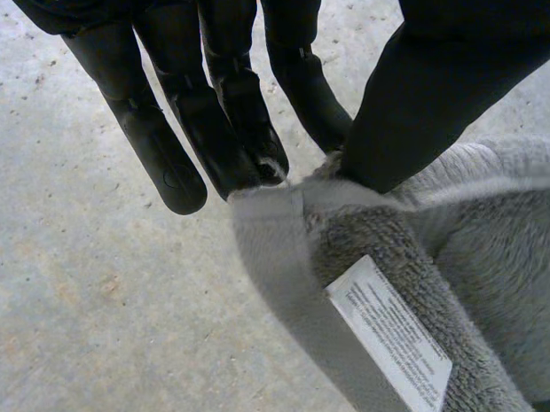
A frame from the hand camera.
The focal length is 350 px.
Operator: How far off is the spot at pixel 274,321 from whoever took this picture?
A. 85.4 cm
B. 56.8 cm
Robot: B
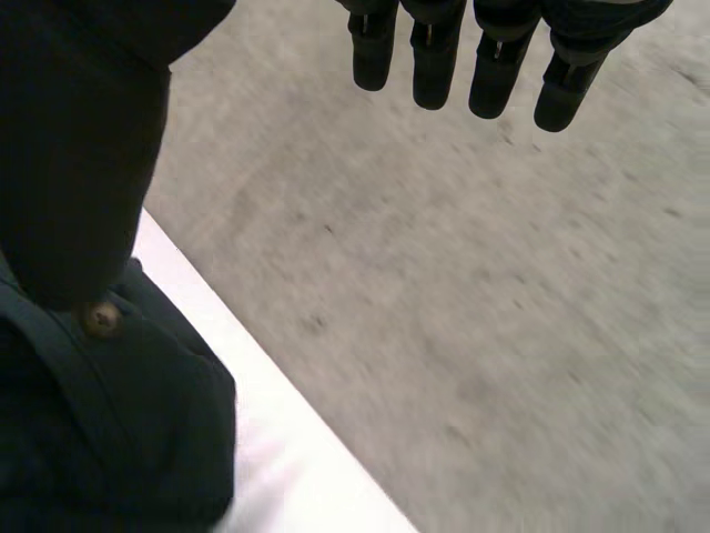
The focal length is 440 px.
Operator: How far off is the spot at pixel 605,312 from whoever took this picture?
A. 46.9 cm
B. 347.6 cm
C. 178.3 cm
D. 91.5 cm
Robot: A
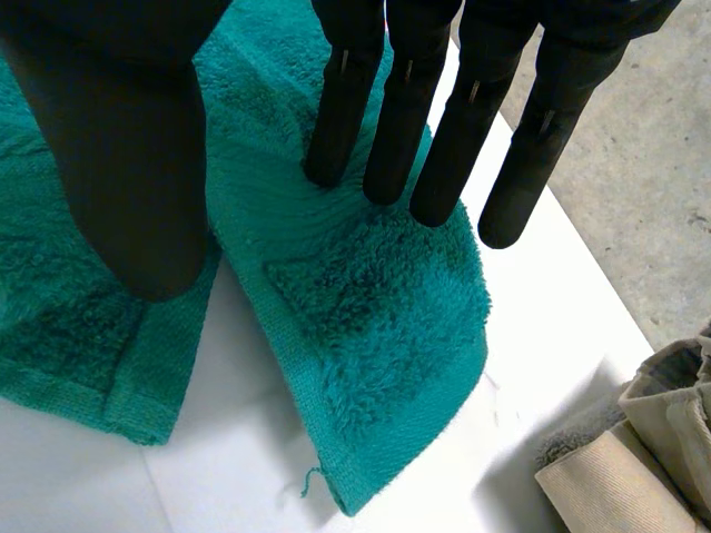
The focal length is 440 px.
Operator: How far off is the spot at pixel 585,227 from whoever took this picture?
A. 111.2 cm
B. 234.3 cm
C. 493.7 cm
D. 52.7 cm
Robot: D
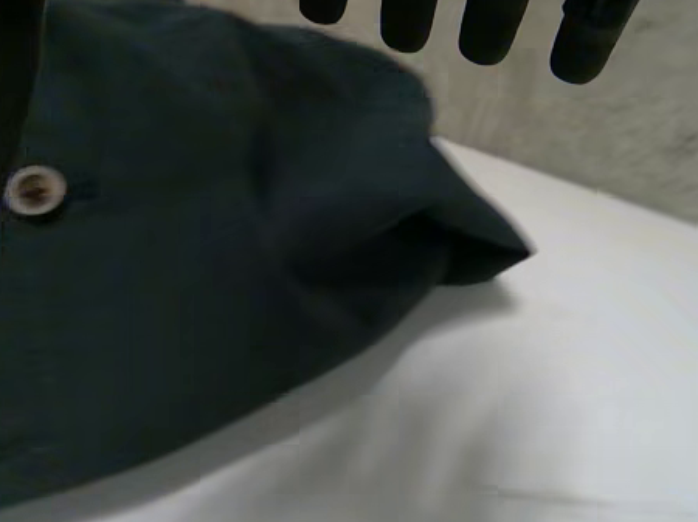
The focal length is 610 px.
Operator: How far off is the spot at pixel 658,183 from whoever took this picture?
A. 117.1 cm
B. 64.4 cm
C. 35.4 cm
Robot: B
